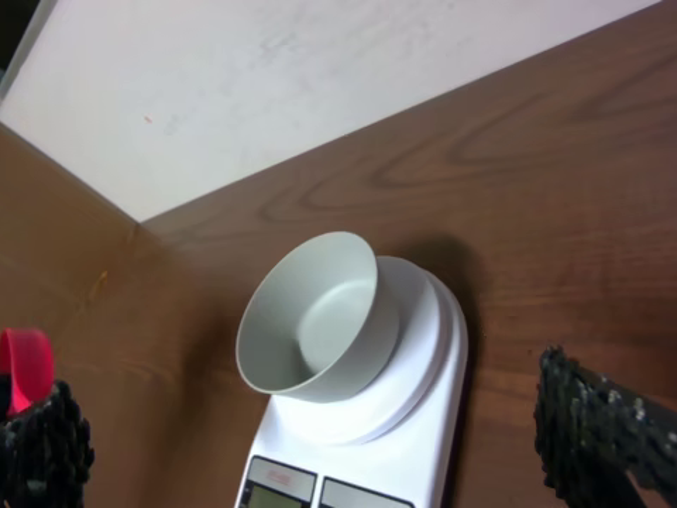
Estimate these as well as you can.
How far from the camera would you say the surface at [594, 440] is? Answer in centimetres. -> 7.7 centimetres.
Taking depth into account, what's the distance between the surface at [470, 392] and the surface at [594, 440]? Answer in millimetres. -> 223 millimetres.
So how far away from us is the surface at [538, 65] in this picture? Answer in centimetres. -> 43.9 centimetres.
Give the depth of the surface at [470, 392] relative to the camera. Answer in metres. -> 0.289 metres.
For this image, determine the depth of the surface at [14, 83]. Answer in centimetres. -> 73.9 centimetres.
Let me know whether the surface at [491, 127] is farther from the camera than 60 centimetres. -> No.
